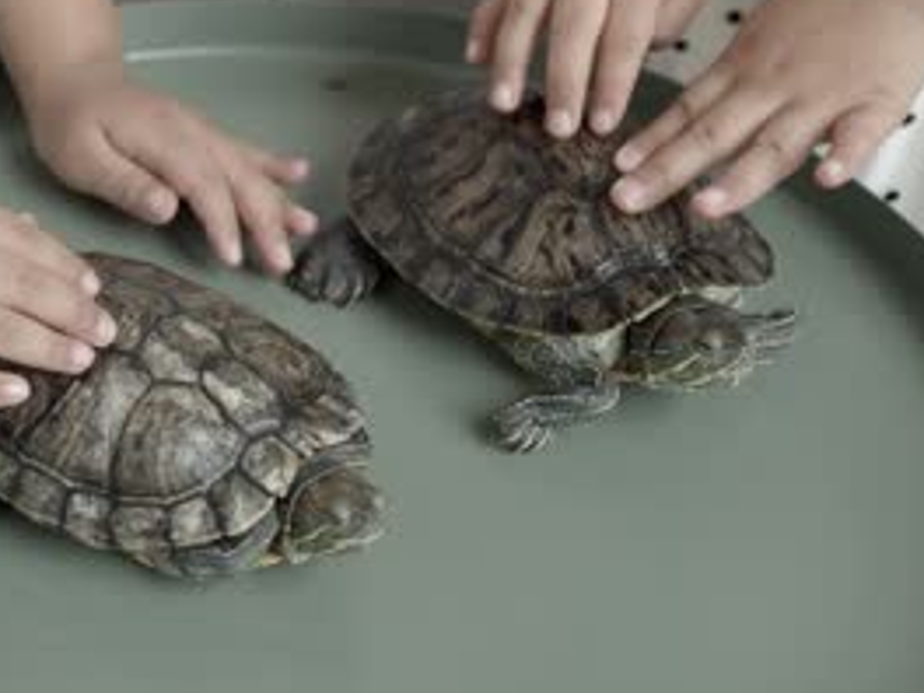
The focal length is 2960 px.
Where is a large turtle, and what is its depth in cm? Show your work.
Position in the image: (547, 260)
Opposite edges: (351, 176), (771, 355)
Size in pixels = √((771 − 351)² + (355 − 176)²) = 457 px
Actual size ≈ 15.4 cm
Depth = focal length × actual size / size in pixels = 2960 × 15.4 / 457 = 99.7 cm
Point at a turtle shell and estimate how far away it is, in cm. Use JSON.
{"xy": [159, 421], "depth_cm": 93.3}
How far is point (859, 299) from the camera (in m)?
1.025
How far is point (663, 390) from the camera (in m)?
0.990
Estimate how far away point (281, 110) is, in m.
1.109
